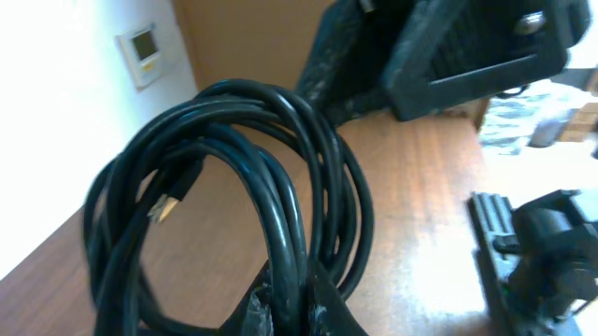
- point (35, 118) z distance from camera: 51.4 cm.
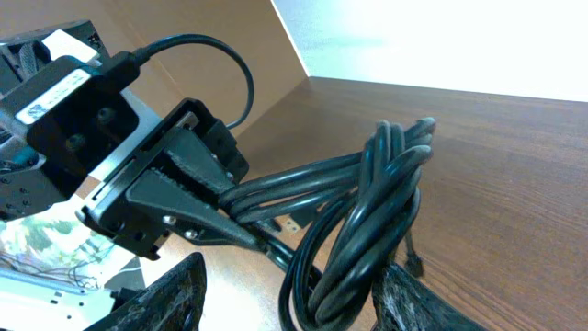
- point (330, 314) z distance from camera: 10.1 cm.
